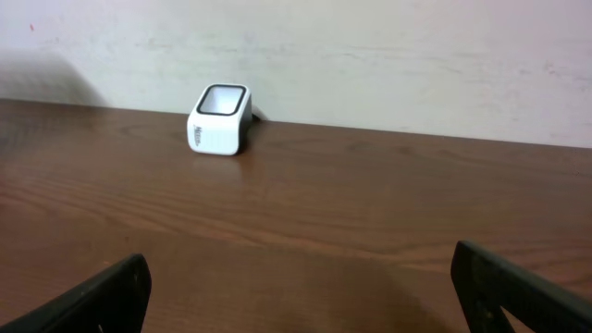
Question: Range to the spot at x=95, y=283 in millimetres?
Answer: About 72 mm

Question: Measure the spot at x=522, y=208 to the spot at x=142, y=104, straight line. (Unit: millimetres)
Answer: About 731 mm

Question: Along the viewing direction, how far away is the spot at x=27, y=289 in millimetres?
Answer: About 278 mm

